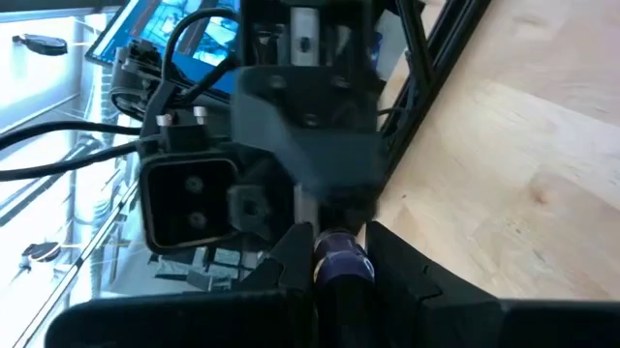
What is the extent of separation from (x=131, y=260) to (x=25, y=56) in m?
2.946

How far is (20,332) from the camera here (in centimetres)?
366.5

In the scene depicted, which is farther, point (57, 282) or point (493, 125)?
point (57, 282)

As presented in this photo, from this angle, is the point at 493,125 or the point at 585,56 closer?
the point at 585,56

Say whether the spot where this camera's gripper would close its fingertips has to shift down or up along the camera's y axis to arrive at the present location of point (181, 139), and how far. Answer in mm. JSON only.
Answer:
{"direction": "up", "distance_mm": 41}

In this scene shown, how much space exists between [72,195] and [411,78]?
5.257 m

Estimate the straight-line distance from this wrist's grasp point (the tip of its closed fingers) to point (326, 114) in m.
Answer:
0.045

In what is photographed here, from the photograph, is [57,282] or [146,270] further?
[146,270]

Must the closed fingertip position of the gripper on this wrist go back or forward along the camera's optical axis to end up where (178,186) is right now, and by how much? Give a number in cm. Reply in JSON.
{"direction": "forward", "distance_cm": 4.8}

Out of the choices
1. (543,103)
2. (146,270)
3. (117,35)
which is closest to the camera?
(543,103)

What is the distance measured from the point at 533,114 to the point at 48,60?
5.008 metres

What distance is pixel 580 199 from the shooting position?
22.9cm

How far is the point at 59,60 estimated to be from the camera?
3855 mm

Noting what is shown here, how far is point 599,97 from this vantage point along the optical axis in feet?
0.774

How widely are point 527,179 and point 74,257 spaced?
528.3 cm

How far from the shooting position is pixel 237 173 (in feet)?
0.546

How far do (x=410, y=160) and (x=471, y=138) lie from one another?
112 millimetres

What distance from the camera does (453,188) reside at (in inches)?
14.04

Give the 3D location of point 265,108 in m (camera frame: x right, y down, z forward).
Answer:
(-0.016, -0.024, 0.111)

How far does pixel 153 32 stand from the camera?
966 millimetres

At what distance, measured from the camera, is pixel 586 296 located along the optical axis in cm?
21.0

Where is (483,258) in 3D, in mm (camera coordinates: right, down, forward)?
(161, 77, 293)

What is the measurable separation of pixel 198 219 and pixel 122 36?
39.74 inches

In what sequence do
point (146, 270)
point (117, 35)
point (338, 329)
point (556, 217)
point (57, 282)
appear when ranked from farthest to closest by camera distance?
point (146, 270)
point (57, 282)
point (117, 35)
point (556, 217)
point (338, 329)

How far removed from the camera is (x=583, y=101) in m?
0.246

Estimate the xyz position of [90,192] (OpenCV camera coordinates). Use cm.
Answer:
(-317.5, 22.5, 444.5)

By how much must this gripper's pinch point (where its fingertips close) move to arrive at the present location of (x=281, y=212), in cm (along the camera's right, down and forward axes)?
(-2.5, -0.2, 4.5)
